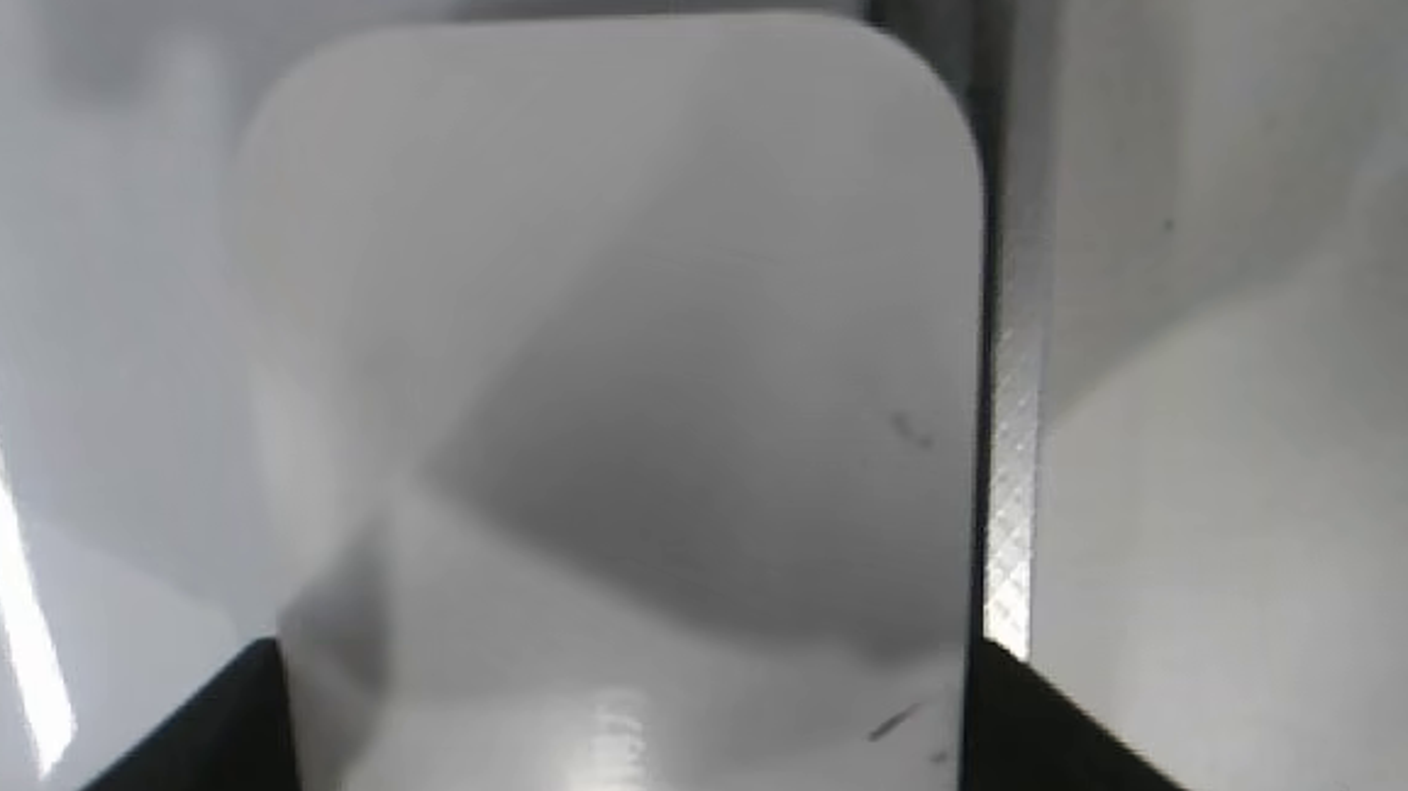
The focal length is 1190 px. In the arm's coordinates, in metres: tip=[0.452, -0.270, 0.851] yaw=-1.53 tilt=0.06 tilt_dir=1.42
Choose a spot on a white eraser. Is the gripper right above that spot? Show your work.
White eraser: at (616, 535)
Going straight down, the gripper lands at: (621, 714)
Gap right in the picture ≈ 0.000 m
Gap up in the picture ≈ 0.024 m
Picture right, in the arm's axes = (cos(yaw), sin(yaw)) = (cos(-1.53), sin(-1.53)) = (0.041, -0.999)
Picture up, in the arm's axes = (-sin(yaw), cos(yaw)) = (0.999, 0.041)
Move = gap right × picture right + gap up × picture up = 0.000 × (0.041, -0.999) + 0.024 × (0.999, 0.041) = (0.024, 0.001) m
Goal = tip + move = (0.452, -0.270) + (0.024, 0.001) = (0.476, -0.269) m
Length of the move = √(0.024² + 0.001²) = 0.024 m
Lined up (within 0.02 m)? 0.024 ≥ 0.02, so no
